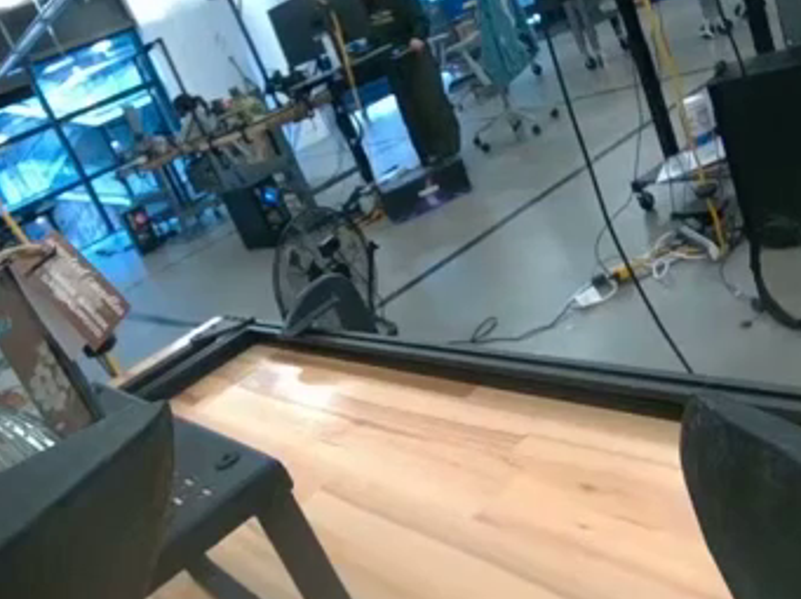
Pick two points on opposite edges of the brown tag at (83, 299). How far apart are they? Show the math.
Actual size ~ 4.3 cm
Endpoints: (42, 258), (113, 329)
Size in pixels = sqrt((113 - 42)**2 + (329 - 258)**2) = 100 px
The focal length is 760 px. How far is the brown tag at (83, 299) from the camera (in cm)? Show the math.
Depth = focal length * actual size / size in pixels = 760 * 4.3 / 100 = 32.7 cm
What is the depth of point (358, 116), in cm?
483.9
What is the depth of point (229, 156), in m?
4.959
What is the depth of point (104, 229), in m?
5.069
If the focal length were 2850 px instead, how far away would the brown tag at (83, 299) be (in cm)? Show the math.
Depth = focal length * actual size / size in pixels = 2850 * 4.3 / 100 = 122.5 cm
